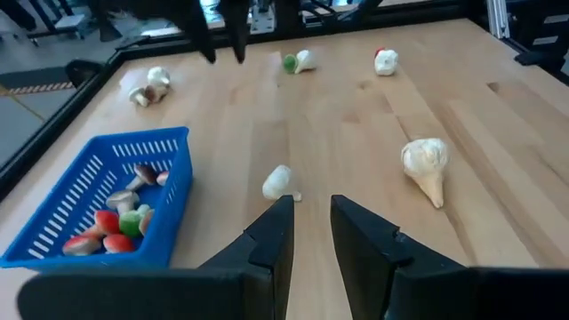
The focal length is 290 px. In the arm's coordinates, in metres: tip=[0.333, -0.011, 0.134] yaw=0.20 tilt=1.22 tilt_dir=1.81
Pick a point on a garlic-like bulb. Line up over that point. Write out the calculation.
Garlic-like bulb: pixel (424, 165)
Where the gripper would land: below the picture
Error right in the picture ≈ 0.106 m
Error up in the picture ≈ 0.131 m
Picture right, in the arm's axes = (cos(yaw), sin(yaw)) = (cos(0.20), sin(0.20)) = (0.980, 0.199)
Picture up, in the arm's axes = (-sin(yaw), cos(yaw)) = (-0.199, 0.980)
Move = error right × picture right + error up × picture up = 0.106 × (0.980, 0.199) + 0.131 × (-0.199, 0.980) = (0.078, 0.149) m
Target = tip + move = (0.333, -0.011) + (0.078, 0.149) = (0.411, 0.138) m
Distance to move = √(0.078² + 0.149²) = 0.168 m
Lined up before the move (within 0.02 m)? 0.168 ≥ 0.02, so no
